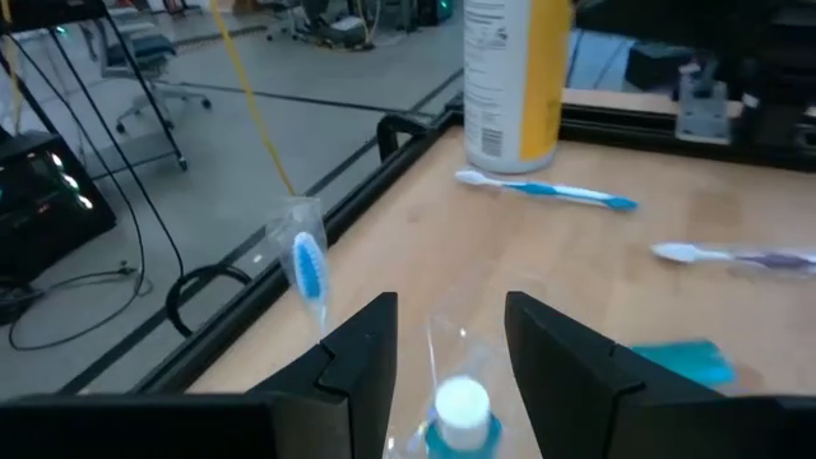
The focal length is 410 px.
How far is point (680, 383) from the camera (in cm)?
6.0
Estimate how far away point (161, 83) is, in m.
3.51
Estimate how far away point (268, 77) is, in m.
3.73
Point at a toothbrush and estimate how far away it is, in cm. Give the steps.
Position in the image: (307, 254)
Opposite edges: (306, 233), (316, 316)
Size in the image = √((316 − 306)² + (316 − 233)²) = 84 px
Physical size ≈ 3.5 cm
Depth = focal length × physical size / size in the image = 410 × 3.5 / 84 = 17.1 cm
